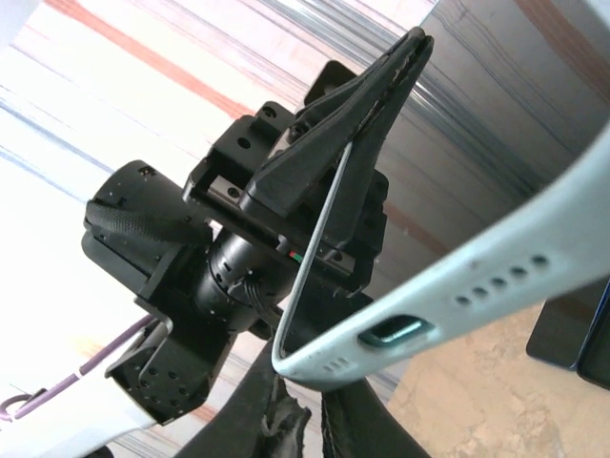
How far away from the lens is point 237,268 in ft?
0.653

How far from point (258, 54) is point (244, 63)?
1.31 inches

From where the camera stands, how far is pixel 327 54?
2.458 feet

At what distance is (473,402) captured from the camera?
0.475 m

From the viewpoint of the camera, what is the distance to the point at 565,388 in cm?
37.1

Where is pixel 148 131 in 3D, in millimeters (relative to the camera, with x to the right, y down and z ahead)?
(-296, -183, 717)

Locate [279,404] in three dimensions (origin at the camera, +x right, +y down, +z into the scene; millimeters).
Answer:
(-5, 35, 75)

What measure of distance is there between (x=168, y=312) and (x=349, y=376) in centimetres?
20.6

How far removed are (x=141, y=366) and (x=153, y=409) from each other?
0.109 feet

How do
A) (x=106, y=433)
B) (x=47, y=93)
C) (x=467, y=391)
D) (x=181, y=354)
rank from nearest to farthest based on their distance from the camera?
(x=181, y=354) → (x=106, y=433) → (x=467, y=391) → (x=47, y=93)

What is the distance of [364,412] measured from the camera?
66 millimetres

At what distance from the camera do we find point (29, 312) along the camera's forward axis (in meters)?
0.679

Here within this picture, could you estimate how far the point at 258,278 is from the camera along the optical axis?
0.196 m

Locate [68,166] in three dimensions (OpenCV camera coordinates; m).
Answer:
(-0.440, -0.113, 0.699)

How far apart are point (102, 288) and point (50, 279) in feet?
0.306

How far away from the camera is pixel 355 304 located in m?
0.174

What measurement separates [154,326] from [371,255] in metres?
0.182

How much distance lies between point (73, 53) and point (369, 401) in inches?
33.93

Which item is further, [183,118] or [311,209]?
[183,118]

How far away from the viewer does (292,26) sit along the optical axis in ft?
2.448

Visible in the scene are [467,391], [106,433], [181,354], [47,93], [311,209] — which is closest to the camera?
[311,209]

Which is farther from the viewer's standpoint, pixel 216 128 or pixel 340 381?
pixel 216 128

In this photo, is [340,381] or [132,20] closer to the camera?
[340,381]
